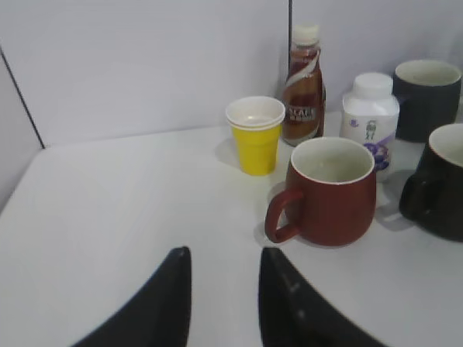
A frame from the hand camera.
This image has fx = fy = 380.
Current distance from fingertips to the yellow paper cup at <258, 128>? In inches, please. 13.2 inches
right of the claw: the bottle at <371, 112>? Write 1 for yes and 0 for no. 1
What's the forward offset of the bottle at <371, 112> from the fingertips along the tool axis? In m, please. 0.309 metres
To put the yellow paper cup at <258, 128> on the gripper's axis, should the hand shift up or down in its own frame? down
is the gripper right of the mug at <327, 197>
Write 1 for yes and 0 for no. 0
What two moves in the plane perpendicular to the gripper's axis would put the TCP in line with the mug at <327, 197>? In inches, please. 3.9 inches right, 2.7 inches down
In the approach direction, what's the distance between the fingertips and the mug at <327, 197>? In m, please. 0.216 metres
